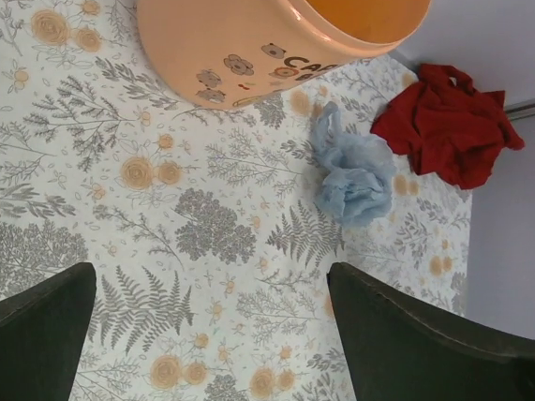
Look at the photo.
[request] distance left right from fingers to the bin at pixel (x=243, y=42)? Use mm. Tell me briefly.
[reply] It comes to 22 millimetres right.
